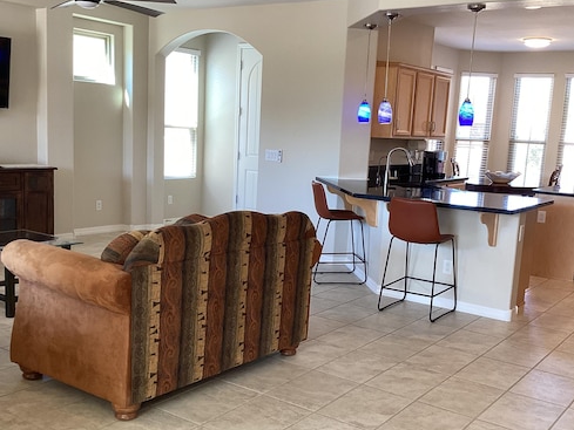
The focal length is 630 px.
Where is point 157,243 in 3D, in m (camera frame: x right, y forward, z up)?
(-0.60, 2.89, -0.13)

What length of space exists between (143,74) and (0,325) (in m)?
4.65

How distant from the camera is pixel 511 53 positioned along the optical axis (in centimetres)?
1030

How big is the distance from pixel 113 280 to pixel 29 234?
9.17 feet

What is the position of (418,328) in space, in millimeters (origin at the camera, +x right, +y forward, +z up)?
(994, 4720, -861)

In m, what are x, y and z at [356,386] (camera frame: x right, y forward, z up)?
(0.40, 3.56, -0.98)

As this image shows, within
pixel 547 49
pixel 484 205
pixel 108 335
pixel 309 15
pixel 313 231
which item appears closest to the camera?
pixel 108 335

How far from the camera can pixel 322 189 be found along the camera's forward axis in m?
5.98

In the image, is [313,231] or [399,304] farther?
[399,304]

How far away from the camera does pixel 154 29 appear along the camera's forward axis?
816 cm

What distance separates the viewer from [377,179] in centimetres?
725

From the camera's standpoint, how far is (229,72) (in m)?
8.86

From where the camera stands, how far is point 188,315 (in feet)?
10.3

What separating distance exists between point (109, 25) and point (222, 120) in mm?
1986

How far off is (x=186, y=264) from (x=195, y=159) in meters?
6.43

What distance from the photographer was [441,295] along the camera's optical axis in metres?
5.36

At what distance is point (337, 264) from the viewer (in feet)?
22.3

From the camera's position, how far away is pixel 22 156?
23.3ft

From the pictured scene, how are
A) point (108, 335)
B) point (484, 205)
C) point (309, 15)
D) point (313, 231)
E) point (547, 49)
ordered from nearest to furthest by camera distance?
point (108, 335) → point (313, 231) → point (484, 205) → point (309, 15) → point (547, 49)

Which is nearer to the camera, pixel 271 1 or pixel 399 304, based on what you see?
pixel 399 304

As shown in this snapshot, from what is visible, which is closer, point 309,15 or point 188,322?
point 188,322

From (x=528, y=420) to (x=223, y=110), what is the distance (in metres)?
6.68

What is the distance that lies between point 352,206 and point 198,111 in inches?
141
